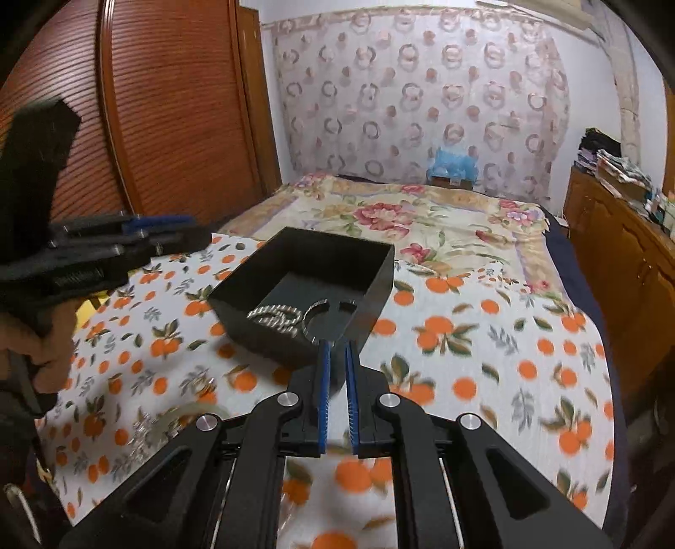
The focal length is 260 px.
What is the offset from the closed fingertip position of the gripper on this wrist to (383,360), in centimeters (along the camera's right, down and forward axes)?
(3.8, 2.7, 8.1)

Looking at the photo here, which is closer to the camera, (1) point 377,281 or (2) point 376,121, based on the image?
(1) point 377,281

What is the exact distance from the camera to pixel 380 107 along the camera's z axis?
1610mm

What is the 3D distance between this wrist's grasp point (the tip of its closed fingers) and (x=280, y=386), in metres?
0.098

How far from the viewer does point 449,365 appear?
0.645 ft

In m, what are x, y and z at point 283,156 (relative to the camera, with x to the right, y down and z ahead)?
(-0.486, -1.171, 2.146)

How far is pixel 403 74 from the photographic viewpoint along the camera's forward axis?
1379mm

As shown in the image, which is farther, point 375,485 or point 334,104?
point 334,104

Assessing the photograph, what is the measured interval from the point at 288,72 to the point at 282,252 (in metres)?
2.211

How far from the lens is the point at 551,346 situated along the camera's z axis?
186 mm

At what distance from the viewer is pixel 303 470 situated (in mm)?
145

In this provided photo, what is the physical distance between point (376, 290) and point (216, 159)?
1130 mm

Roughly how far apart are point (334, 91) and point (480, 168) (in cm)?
127.1

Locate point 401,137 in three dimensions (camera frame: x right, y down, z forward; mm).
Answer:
(496, -1126, 1711)

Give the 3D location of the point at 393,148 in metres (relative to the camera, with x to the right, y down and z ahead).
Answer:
(0.447, -1.057, 1.794)

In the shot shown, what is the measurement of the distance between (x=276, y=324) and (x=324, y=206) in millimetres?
1041

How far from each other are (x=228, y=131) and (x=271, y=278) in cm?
111.3

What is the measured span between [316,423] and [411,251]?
2.652 ft

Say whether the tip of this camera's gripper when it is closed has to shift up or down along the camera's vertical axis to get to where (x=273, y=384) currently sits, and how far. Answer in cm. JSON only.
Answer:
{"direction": "down", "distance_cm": 4.6}

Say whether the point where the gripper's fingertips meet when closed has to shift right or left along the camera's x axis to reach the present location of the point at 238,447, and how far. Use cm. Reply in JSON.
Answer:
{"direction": "left", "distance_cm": 3.1}

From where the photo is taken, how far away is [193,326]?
0.261m

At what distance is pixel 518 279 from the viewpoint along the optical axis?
66.1 cm

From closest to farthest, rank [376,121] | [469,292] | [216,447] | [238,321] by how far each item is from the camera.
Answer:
1. [216,447]
2. [238,321]
3. [469,292]
4. [376,121]

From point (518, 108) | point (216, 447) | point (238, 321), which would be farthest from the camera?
point (518, 108)

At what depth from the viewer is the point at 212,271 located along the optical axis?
0.340m

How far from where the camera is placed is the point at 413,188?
4.025ft

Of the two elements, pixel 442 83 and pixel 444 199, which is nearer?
pixel 444 199
